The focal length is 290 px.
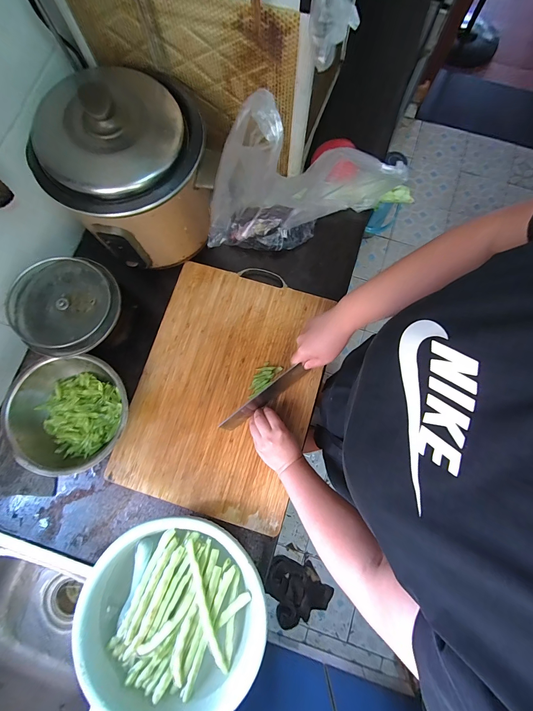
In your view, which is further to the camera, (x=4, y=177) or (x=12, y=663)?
(x=12, y=663)

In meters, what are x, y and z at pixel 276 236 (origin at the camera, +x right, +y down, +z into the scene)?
(0.021, -0.239, 0.593)

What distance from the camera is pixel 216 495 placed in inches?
20.68

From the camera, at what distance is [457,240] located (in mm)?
345

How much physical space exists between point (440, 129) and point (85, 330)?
201.0cm

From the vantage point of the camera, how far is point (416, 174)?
1.526m

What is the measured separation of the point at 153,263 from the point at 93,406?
290mm

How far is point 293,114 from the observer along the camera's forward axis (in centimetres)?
47.9

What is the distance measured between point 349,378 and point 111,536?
0.509 metres

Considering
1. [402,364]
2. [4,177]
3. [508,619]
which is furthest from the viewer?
[4,177]

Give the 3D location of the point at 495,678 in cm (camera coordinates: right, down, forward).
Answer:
(13.0, 18.3, 16.7)

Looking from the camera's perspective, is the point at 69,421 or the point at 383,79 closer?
the point at 69,421

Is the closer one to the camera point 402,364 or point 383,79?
point 402,364

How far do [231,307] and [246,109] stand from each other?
0.314 meters

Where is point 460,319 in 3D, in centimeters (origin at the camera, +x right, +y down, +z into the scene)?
(15.1, -2.8, 22.9)

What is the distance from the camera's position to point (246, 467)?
0.534 meters

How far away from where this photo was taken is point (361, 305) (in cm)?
40.8

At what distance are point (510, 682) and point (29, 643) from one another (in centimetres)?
91.6

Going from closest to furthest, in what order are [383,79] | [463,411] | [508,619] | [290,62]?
[508,619] < [463,411] < [290,62] < [383,79]

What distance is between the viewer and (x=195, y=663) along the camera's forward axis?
445 millimetres

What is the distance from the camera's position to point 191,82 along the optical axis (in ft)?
1.573

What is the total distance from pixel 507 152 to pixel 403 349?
207.8 cm

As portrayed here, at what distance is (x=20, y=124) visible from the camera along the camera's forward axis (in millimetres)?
460
